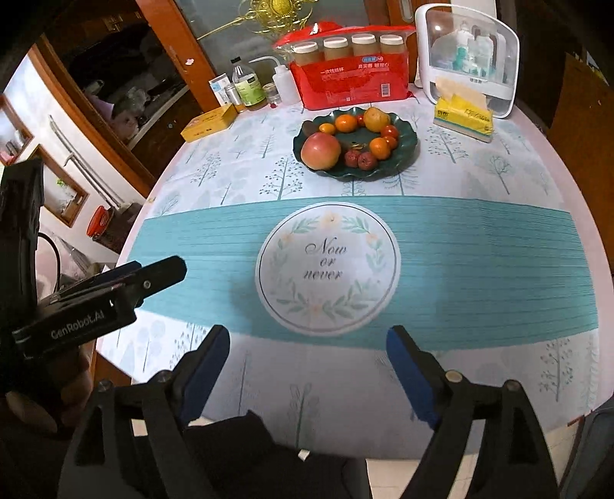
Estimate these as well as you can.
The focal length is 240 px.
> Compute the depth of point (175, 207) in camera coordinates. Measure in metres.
0.483 m.
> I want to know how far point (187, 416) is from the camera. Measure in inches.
2.5 in.
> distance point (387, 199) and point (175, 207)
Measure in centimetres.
46.2 cm.
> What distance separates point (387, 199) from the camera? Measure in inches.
13.4 in.
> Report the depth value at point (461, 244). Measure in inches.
10.9 in.
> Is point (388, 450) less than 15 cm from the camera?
No.
